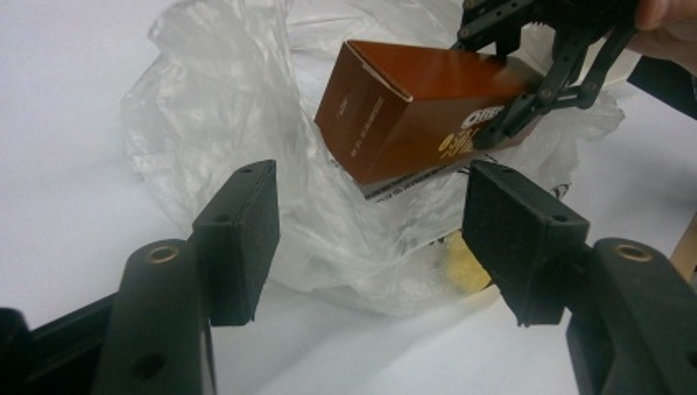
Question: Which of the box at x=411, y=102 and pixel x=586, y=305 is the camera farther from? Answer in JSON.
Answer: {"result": "box at x=411, y=102"}

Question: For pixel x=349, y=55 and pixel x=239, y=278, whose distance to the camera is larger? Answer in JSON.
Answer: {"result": "pixel x=349, y=55"}

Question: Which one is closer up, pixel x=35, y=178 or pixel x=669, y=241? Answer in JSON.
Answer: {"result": "pixel x=35, y=178"}

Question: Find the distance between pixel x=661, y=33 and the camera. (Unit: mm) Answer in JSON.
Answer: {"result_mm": 235}

